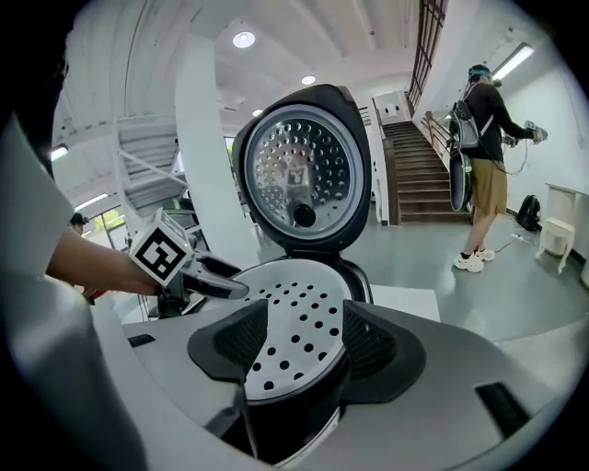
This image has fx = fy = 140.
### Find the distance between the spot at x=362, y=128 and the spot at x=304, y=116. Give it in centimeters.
roughly 8.5 centimetres

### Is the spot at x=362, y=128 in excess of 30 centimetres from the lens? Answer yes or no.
no

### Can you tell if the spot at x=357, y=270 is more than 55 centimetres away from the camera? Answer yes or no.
no

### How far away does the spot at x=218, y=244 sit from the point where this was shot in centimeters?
The depth is 82.2 centimetres.

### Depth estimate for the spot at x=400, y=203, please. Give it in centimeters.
Roughly 206.6 centimetres from the viewpoint.

